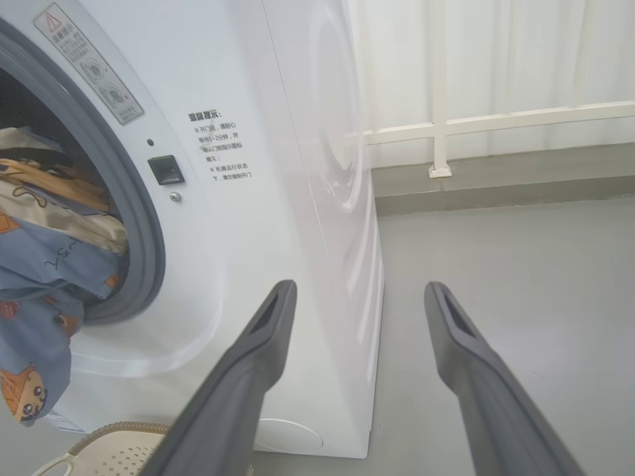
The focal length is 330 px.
Operator: Which is at less depth: the point at (313, 160) or the point at (192, 102)?
Robot: point at (192, 102)
Operator: Is the point at (442, 90) located more distant from the camera compared to the point at (128, 115)? Write 1 for yes and 0 for no.
Robot: 1
Operator: Distance of the point at (575, 27) from the lens in centimetres? Number only.
Robot: 75.2
Operator: Depth to the point at (331, 45), please. Measure in centimetres. Number only.
Robot: 35.1
